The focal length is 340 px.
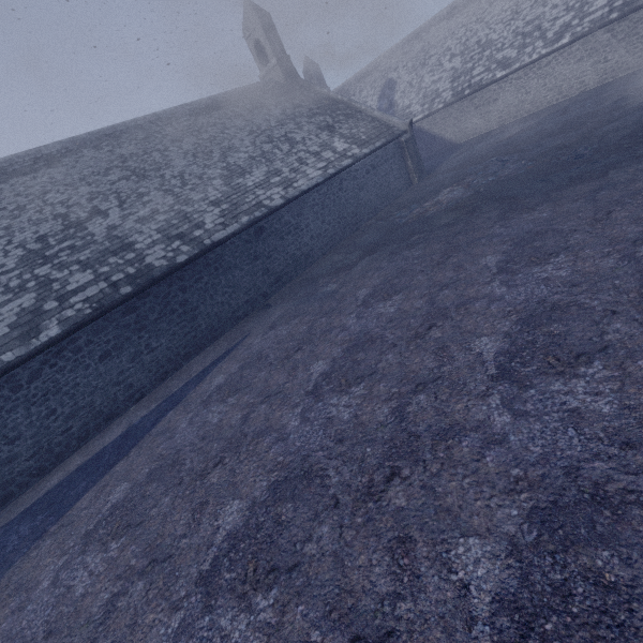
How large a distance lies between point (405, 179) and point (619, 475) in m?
19.8

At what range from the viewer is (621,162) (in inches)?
373

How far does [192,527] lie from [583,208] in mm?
10338

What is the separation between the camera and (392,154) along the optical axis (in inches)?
768

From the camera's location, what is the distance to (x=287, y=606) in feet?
11.4

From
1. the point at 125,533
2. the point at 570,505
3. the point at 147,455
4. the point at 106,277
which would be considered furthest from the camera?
the point at 106,277

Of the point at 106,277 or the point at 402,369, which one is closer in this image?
the point at 402,369

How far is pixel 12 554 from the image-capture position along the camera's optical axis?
257 inches

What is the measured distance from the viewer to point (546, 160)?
12774 mm

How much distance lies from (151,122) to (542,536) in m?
20.6

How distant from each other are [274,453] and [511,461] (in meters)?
3.47

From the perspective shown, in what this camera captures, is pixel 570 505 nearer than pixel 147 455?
Yes

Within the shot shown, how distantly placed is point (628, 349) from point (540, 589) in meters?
3.15

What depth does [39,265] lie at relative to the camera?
1048cm

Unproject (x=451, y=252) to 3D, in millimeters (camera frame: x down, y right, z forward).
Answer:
(-1876, 3552, 9450)

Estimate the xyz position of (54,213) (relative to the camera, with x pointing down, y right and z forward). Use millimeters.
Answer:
(-3769, -9388, 12011)

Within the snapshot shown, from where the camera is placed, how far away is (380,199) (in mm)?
18744

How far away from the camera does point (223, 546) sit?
449 centimetres

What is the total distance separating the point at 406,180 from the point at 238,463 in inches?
756

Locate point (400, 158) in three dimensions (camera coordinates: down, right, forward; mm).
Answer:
(-9367, 4521, 19982)

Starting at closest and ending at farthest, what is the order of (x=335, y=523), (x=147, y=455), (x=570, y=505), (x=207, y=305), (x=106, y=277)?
(x=570, y=505)
(x=335, y=523)
(x=147, y=455)
(x=106, y=277)
(x=207, y=305)

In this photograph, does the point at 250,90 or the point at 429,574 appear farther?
the point at 250,90

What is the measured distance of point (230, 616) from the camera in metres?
3.65
